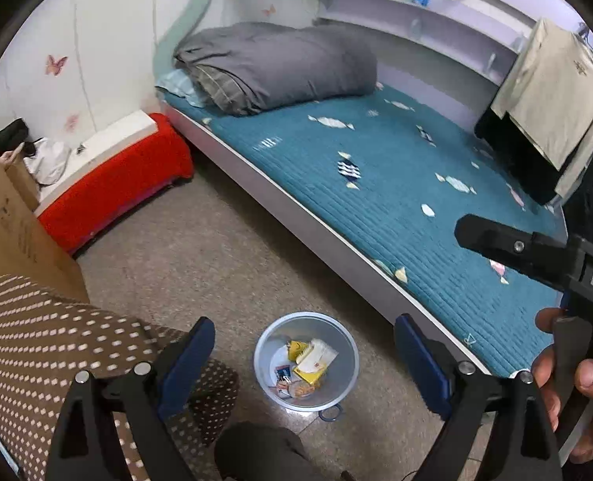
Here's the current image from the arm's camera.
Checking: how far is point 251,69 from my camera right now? 662 millimeters
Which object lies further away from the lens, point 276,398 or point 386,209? Point 386,209
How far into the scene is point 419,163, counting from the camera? 725 millimeters
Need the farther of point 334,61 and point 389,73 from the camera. Point 389,73
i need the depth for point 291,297 866 millimeters
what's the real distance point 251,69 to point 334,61 391 millimeters
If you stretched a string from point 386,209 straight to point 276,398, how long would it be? 519 millimeters
